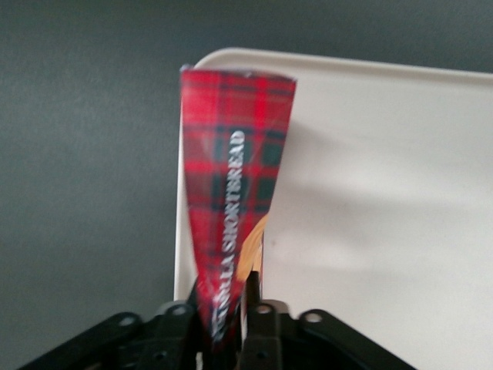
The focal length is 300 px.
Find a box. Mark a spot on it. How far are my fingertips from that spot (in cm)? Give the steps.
Where the fingertips would meet: pixel (226, 284), depth ≈ 16.3 cm
Box: pixel (235, 200), depth ≈ 10.1 cm
Forward = object depth - fingertip depth = 10.1 - 16.3 = -6.2 cm
Right of the fingertips ≈ 0.8 cm
Down from the fingertips ≈ -4.8 cm
Straight-line distance = √(forward² + right² + down²) = √((-6.2)² + 0.8² + (-4.8)²) = 7.9 cm
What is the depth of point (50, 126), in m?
0.199
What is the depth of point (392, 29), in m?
0.209
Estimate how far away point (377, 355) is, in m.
0.088
